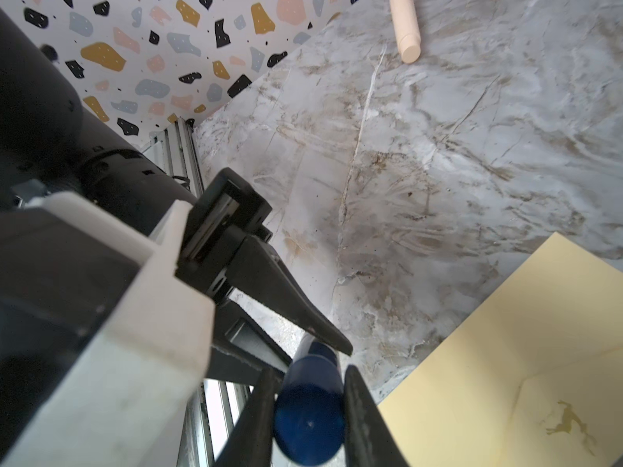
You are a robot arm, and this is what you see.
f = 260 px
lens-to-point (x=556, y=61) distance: 294 mm
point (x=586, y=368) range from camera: 193 mm
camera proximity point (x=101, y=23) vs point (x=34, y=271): point (x=34, y=271)
